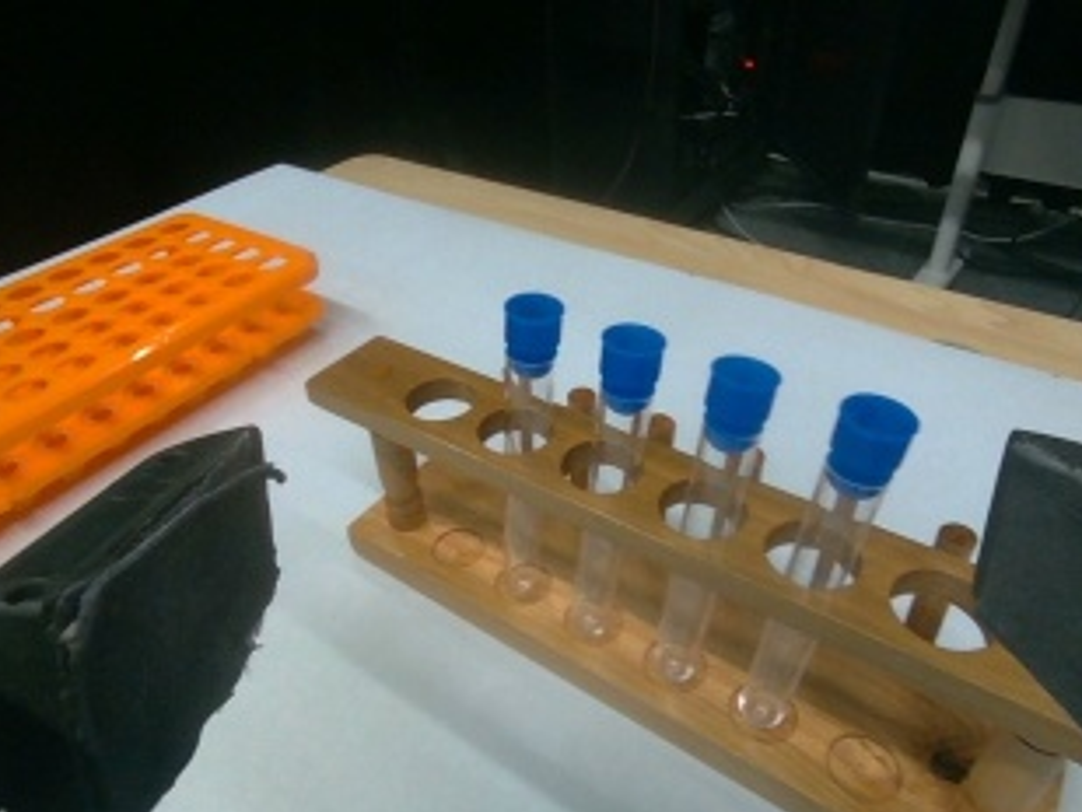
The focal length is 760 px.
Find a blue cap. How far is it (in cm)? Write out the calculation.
Pixel: (632, 358)
Opposite edges: (623, 412), (636, 322)
Apparent size = √((636 − 623)² + (412 − 322)²) = 91 px
True size ≈ 2.3 cm
Distance from the camera = focal length × true size ÷ apparent size = 760 × 2.3 ÷ 91 = 19.2 cm
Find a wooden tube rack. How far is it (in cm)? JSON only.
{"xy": [870, 775], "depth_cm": 21.1}
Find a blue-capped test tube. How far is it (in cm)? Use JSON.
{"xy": [744, 376], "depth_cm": 17.5}
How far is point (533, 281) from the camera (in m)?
0.474
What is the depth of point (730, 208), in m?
2.032
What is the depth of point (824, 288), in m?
0.488
